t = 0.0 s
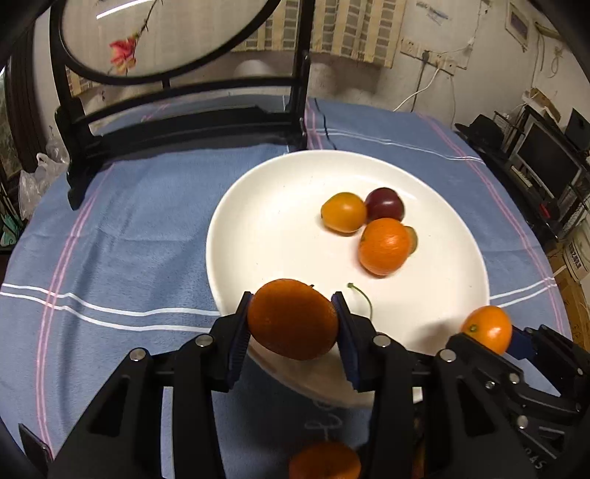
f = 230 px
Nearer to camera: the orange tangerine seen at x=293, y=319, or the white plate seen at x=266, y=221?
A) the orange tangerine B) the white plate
A
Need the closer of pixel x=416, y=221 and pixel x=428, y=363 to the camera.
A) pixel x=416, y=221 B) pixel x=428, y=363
B
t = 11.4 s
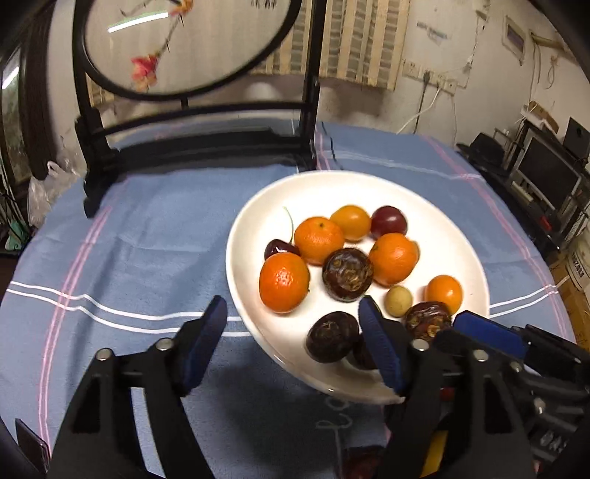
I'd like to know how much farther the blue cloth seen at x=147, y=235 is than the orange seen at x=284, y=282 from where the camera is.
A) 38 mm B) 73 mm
B
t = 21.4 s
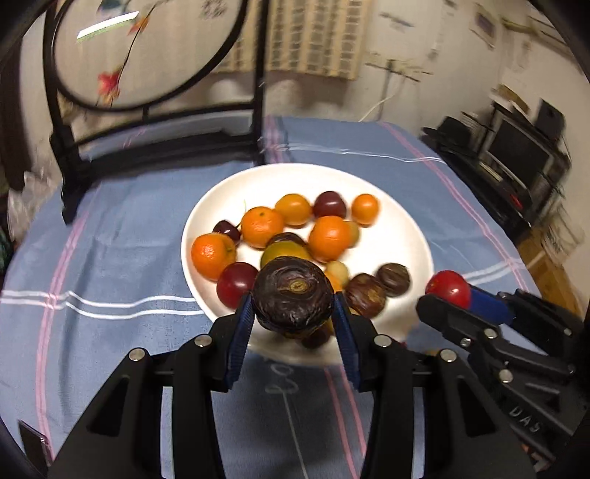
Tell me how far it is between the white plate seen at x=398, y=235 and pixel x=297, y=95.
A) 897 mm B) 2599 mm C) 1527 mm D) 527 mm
A
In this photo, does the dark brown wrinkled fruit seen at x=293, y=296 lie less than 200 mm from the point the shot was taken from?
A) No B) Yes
B
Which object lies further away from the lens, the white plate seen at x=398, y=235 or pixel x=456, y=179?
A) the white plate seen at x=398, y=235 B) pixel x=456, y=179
B
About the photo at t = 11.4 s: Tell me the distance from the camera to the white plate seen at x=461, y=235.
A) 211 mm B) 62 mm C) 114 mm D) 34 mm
A
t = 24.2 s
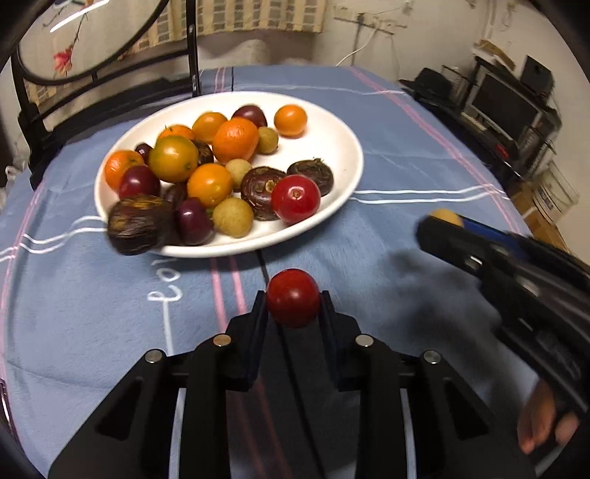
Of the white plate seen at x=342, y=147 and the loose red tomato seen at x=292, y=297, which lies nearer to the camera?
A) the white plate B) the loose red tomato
B
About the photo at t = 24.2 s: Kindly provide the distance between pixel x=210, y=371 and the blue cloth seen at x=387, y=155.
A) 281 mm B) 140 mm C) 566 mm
A
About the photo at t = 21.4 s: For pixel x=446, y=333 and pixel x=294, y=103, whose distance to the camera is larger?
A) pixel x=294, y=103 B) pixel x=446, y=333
A
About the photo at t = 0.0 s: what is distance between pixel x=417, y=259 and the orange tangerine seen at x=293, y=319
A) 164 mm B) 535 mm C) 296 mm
A
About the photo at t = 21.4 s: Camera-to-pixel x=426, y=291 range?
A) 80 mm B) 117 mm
B
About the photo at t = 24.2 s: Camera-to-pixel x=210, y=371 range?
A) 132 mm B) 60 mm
B
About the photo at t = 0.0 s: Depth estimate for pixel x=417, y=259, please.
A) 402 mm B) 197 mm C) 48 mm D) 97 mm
B
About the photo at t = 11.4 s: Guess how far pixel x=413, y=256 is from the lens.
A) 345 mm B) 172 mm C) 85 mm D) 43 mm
B
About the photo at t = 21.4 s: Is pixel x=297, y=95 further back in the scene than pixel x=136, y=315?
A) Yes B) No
A
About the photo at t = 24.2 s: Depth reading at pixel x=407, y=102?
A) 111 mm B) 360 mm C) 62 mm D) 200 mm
B
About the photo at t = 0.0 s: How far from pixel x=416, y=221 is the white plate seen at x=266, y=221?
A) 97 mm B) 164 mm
B
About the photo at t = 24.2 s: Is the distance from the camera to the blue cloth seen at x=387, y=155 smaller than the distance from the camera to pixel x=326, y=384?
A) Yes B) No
B
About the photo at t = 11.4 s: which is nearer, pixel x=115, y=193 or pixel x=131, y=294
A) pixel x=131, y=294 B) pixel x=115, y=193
A
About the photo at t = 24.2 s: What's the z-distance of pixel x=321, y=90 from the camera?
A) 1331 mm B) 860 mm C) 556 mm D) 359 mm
D
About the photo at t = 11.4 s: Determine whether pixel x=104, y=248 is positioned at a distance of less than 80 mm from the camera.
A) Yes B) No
B
